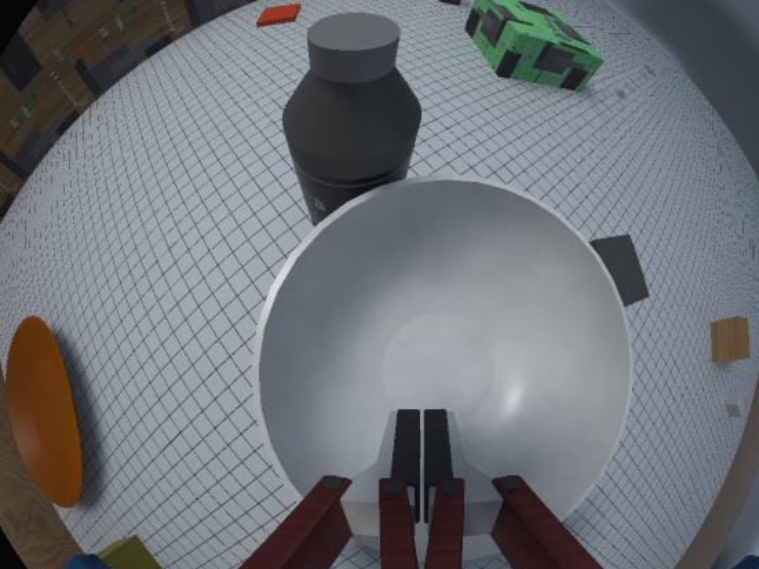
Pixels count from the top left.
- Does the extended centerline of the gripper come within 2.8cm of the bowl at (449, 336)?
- Yes.
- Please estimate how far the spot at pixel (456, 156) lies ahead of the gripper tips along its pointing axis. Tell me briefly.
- Looks like 15.4cm.
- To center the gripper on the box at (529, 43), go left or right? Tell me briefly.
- Pretty sure it's right.
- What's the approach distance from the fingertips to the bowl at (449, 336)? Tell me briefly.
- Roughly 8.1cm ahead of the tips.
